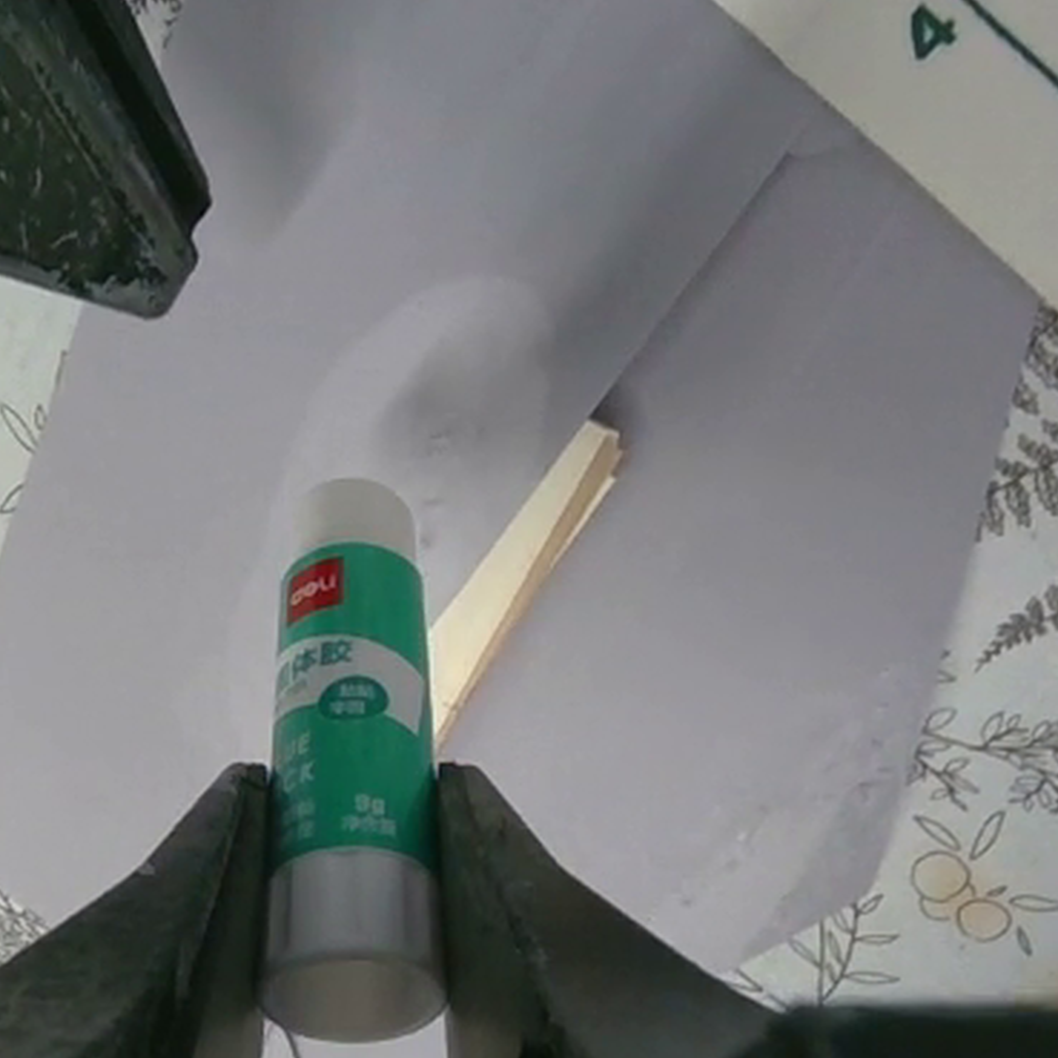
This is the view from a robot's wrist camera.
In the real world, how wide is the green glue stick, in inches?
0.7 in
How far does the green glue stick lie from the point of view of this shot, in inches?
4.7 in
